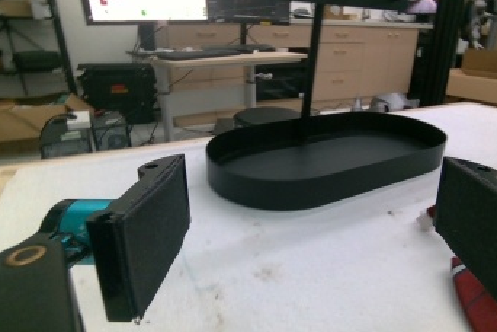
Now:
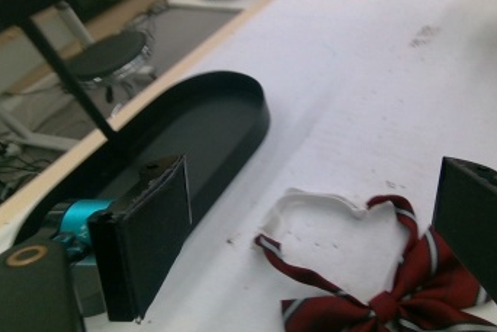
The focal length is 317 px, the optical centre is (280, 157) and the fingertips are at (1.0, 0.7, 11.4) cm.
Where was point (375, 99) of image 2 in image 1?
out of view
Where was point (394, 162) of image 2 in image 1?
out of view
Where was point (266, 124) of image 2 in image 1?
[437, 162]
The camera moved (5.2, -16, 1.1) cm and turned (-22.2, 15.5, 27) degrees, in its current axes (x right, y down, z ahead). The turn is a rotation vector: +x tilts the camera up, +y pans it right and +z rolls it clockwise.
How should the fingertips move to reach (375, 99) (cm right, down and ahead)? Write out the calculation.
Match in image 1: out of view, so can't triangulate
Depth by eye ~ 34.6 cm
Right of the camera = (x - centre x) * depth / focal length = (375 - 280) * 34.6 / 317 = 10.4 cm
Down from the camera = (y - centre y) * depth / focal length = (99 - 157) * 34.6 / 317 = -6.3 cm
Offset = (right, down, depth) - fingertips = (10.4, -6.3, 34.6) - (1.0, 0.7, 11.4) = (9.4, -7.0, 23.2) cm
Between the fingers? no
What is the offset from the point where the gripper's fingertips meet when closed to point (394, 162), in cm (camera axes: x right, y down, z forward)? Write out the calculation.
Match in image 1: out of view, so can't triangulate
Depth by eye ~ 28.6 cm
Right of the camera = (x - centre x) * depth / focal length = (394 - 280) * 28.6 / 317 = 10.3 cm
Down from the camera = (y - centre y) * depth / focal length = (162 - 157) * 28.6 / 317 = 0.5 cm
Offset = (right, down, depth) - fingertips = (10.3, 0.5, 28.6) - (1.0, 0.7, 11.4) = (9.3, -0.2, 17.2) cm
Between the fingers? no
